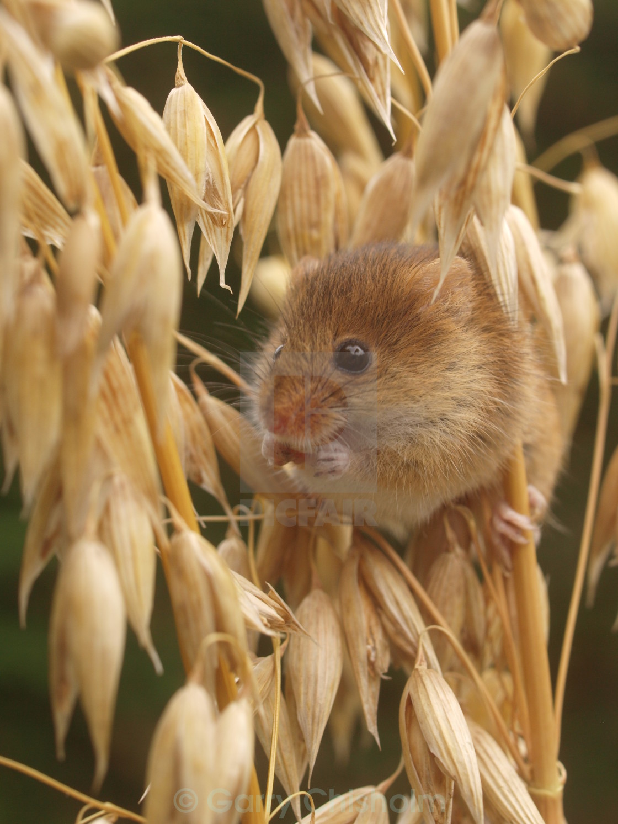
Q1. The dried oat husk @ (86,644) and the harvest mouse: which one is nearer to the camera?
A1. the dried oat husk

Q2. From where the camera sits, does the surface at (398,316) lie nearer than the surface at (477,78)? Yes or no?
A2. no

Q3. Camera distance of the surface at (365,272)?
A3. 15.4 centimetres

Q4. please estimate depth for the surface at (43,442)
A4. 9.8 centimetres

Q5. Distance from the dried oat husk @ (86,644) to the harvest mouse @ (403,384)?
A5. 6.3 centimetres

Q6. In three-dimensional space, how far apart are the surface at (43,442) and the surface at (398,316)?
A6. 6.4 centimetres

